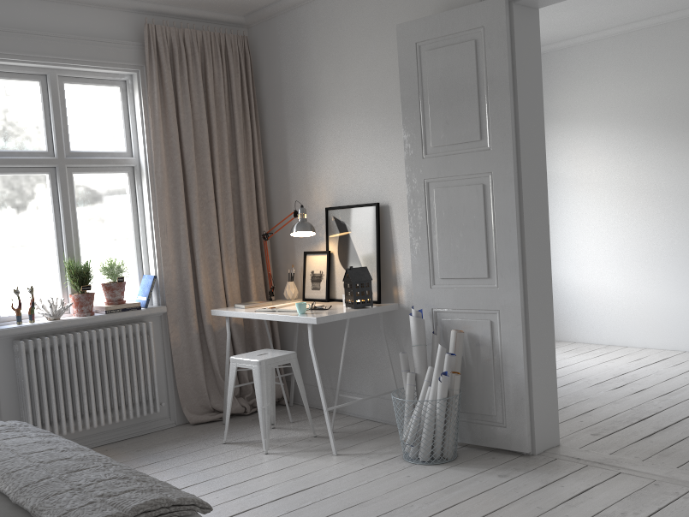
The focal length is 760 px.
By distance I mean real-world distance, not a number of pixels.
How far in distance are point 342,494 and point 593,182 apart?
443 cm

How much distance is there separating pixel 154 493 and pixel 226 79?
3.78 metres

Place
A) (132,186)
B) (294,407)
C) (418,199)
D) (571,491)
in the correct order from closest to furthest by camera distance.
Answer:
(571,491) < (418,199) < (132,186) < (294,407)

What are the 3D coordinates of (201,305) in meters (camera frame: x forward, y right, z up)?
(5.05, -0.95, -0.31)

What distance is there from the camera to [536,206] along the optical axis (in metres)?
3.97

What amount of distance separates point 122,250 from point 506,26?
2.78 meters

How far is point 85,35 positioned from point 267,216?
5.61 feet

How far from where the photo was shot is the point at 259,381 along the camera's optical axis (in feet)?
14.3

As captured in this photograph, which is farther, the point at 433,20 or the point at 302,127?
the point at 302,127

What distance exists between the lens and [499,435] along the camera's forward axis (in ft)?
13.2

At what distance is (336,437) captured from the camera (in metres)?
4.54

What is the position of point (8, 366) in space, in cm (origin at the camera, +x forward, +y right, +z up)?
(439, -196, -63)

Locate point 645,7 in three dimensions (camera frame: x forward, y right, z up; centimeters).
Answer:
(601, 235, 196)

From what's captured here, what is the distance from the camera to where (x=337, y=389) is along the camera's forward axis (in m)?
4.57

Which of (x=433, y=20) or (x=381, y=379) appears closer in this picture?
(x=433, y=20)

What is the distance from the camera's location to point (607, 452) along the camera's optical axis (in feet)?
12.9

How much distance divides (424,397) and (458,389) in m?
0.19

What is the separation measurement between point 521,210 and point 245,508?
6.57ft

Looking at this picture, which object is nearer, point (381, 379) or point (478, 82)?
point (478, 82)

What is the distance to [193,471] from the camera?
408 cm

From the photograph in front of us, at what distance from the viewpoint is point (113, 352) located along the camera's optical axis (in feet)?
15.5

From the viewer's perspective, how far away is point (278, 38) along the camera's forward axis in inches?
208

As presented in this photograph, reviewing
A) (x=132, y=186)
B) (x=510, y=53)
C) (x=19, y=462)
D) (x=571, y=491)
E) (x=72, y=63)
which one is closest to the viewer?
(x=19, y=462)
